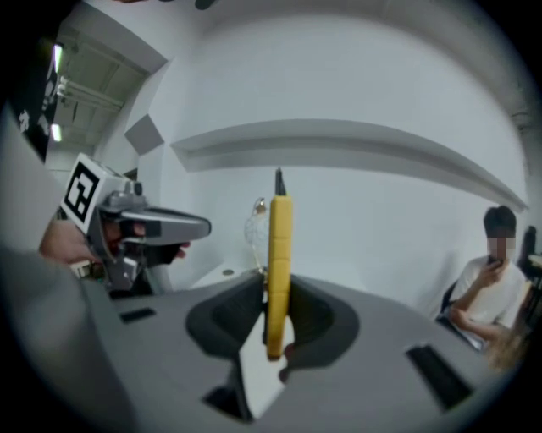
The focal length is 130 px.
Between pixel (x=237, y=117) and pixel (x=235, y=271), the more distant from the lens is pixel (x=235, y=271).
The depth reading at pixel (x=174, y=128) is 56 centimeters.
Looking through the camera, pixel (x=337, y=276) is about 60 centimeters away.
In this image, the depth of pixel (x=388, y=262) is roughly 53 centimeters.
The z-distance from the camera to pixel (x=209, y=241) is 77 centimeters.
